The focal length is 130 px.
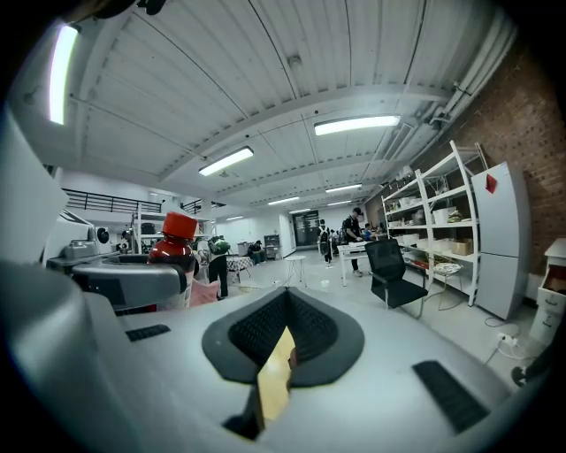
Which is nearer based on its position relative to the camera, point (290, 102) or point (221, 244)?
point (290, 102)

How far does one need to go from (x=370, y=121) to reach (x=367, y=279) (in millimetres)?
2970

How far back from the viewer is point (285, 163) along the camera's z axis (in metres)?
3.143

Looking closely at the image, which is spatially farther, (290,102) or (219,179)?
(219,179)

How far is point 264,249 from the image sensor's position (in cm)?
542.2

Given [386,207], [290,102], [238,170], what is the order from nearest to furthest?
[290,102] < [238,170] < [386,207]

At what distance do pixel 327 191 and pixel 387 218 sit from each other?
220.4 centimetres

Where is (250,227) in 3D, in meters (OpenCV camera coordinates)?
(-1.506, 0.232, 5.495)

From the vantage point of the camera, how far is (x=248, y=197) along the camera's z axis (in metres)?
5.345

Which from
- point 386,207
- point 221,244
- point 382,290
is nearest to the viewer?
point 382,290

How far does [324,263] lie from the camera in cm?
470.3

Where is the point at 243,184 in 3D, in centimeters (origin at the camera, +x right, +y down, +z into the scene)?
(-135.1, -119.6, 401.1)

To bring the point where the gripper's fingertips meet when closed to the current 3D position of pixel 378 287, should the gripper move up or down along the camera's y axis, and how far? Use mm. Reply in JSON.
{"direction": "down", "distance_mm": 720}

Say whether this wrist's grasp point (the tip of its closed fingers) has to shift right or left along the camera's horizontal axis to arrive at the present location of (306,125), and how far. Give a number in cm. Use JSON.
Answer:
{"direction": "right", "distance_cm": 34.3}

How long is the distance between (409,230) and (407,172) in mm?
1666

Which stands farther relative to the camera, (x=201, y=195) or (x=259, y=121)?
(x=201, y=195)

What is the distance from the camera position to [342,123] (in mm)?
1424

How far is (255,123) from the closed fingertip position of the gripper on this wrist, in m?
2.071

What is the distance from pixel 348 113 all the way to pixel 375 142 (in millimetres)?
1227

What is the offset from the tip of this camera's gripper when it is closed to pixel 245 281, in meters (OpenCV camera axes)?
(-1.169, 1.654, 3.437)

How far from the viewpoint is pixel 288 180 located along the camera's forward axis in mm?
4226

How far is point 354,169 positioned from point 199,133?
4.076 meters

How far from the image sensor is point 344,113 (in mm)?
1656

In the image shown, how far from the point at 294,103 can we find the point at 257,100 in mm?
475

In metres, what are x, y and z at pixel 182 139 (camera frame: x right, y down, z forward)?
(-1.744, -1.395, 1.686)

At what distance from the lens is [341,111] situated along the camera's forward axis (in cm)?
161.8

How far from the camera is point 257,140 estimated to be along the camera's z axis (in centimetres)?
218.8
